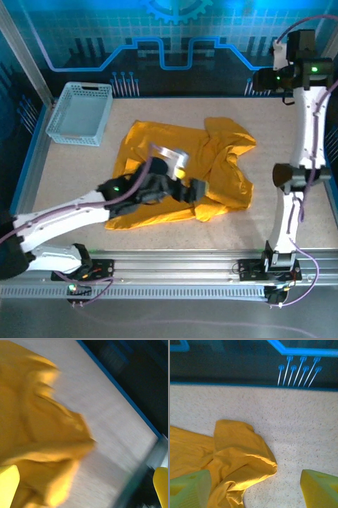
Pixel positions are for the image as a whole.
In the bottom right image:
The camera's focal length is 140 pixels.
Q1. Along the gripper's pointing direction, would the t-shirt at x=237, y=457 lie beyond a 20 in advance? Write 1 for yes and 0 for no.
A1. 0

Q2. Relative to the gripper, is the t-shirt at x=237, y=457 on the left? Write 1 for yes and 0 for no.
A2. 1

